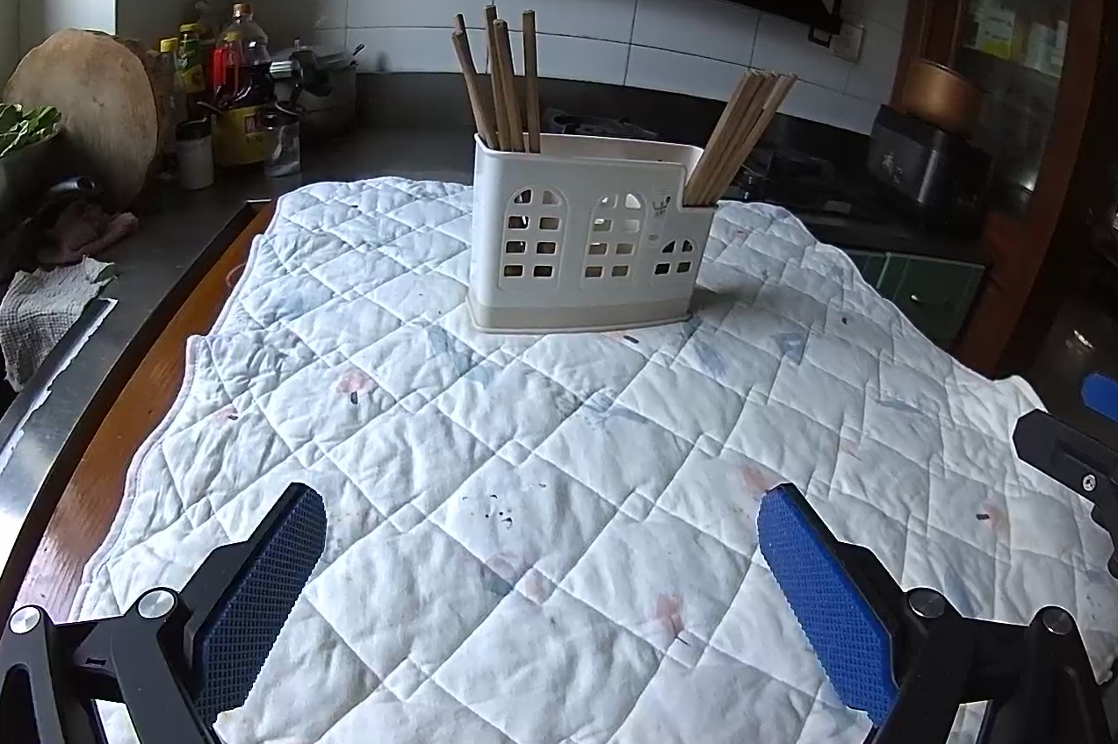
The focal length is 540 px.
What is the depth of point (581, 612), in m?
0.23
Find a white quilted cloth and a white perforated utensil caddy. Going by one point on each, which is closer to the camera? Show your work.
White quilted cloth: at (544, 618), depth ≈ 22.6 cm
White perforated utensil caddy: at (587, 238), depth ≈ 39.0 cm
Comparison: 22.6 < 39.0
Answer: white quilted cloth
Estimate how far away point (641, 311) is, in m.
0.45
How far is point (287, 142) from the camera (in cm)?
77.3
